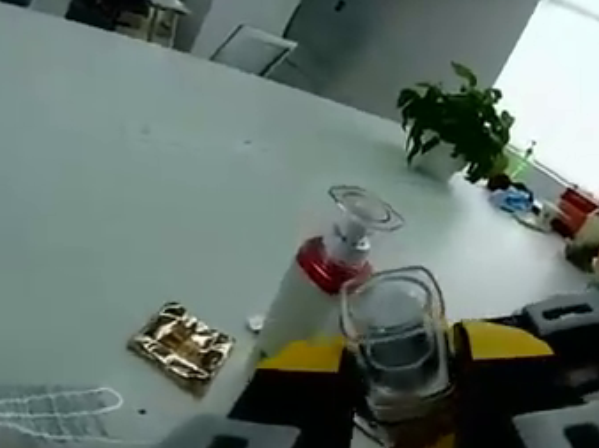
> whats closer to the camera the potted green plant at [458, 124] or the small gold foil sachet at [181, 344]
The small gold foil sachet
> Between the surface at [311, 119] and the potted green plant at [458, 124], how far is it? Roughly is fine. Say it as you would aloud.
Four hundred sixteen millimetres
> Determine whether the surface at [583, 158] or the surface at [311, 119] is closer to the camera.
The surface at [311, 119]
